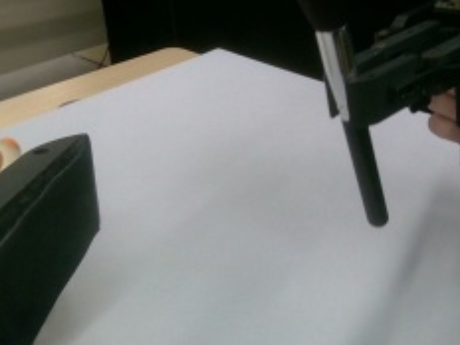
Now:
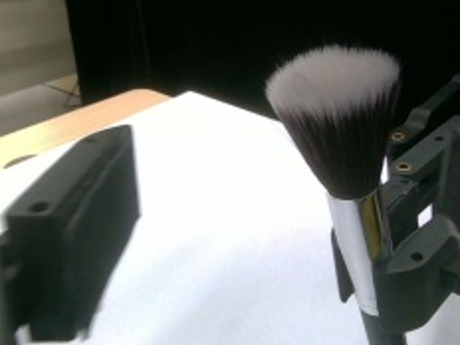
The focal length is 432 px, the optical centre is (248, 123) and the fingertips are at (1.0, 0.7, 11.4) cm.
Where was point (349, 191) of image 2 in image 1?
[328, 24]
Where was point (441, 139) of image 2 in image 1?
[411, 32]
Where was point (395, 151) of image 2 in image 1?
[379, 39]
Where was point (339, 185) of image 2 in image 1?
[321, 19]
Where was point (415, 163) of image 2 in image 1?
[389, 43]
